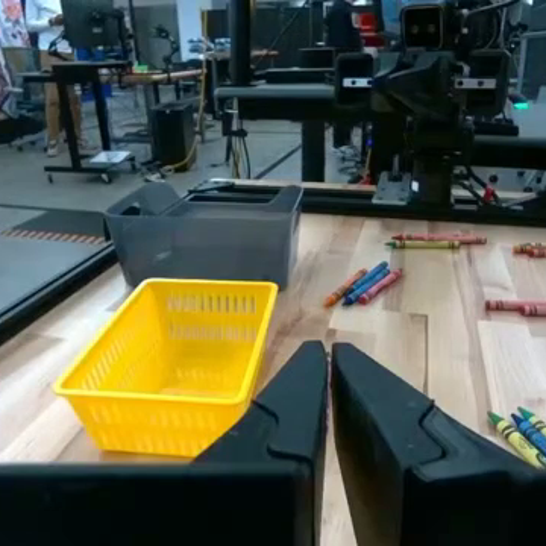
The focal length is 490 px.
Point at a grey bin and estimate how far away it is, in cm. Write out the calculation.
Pixel: (181, 237)
Opposite edges: (109, 231), (295, 237)
Span in pixels = √((295 - 109)² + (237 - 231)²) = 186 px
Physical span ≈ 18.9 cm
Depth = focal length · physical span / span in pixels = 490 · 18.9 / 186 = 49.8 cm
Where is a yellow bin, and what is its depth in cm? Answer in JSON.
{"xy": [164, 369], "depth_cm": 39.0}
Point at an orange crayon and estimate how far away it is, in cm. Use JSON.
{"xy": [343, 290], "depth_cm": 50.3}
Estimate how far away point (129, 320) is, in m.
0.369
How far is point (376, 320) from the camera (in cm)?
45.4
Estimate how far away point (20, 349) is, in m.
0.420
